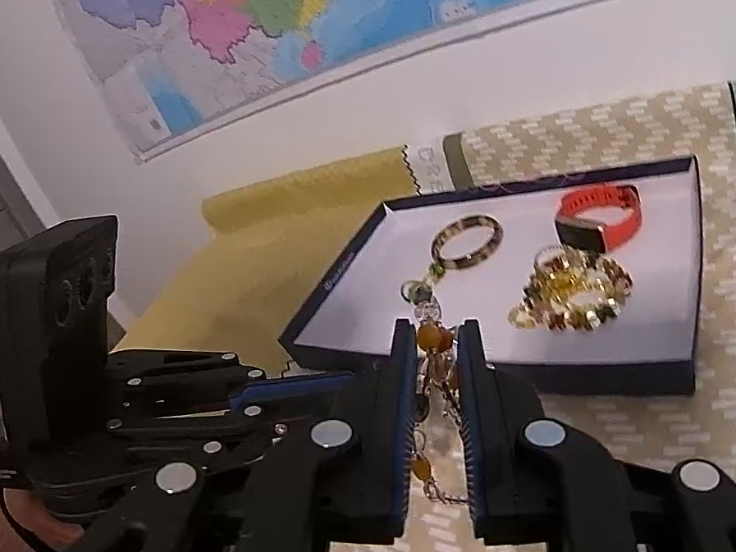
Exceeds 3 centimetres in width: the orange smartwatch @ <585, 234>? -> yes
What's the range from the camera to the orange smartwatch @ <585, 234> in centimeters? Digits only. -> 34.2
